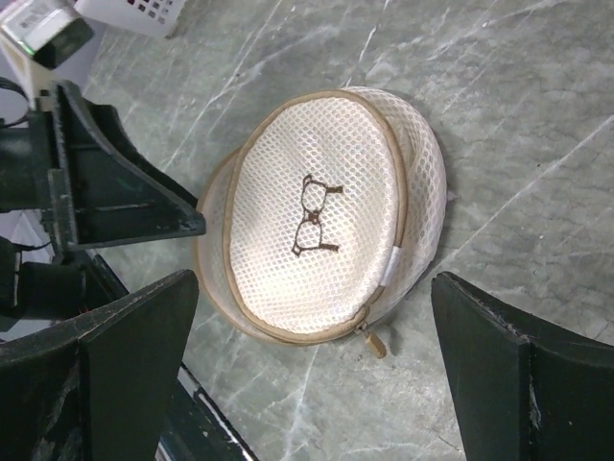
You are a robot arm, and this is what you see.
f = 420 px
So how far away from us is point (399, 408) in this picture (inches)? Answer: 9 inches
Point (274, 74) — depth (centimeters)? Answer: 37 centimeters
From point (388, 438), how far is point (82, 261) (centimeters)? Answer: 43 centimeters
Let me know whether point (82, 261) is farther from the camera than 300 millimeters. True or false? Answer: True
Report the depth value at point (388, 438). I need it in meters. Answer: 0.24 meters
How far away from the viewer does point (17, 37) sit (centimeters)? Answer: 26 centimeters
